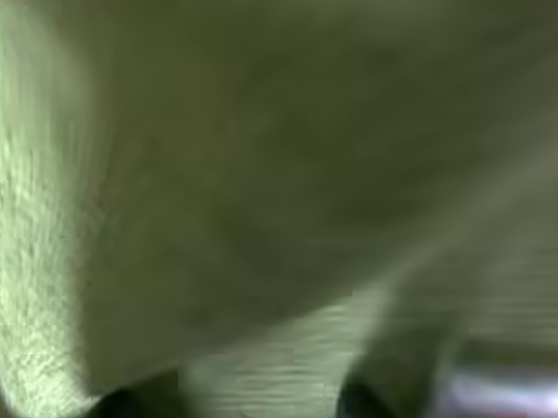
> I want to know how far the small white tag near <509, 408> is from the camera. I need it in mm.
106
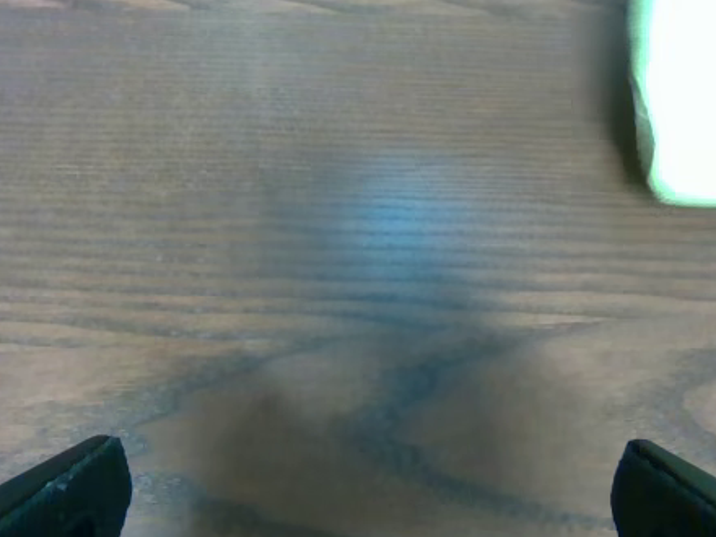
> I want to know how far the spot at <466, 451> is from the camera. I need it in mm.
183
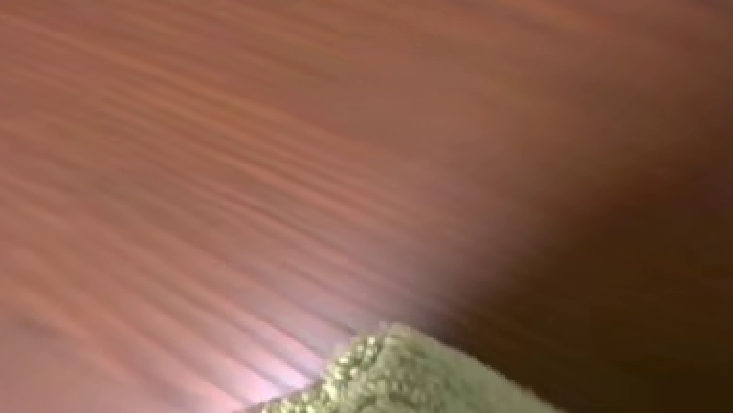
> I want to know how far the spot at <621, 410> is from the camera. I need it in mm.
203
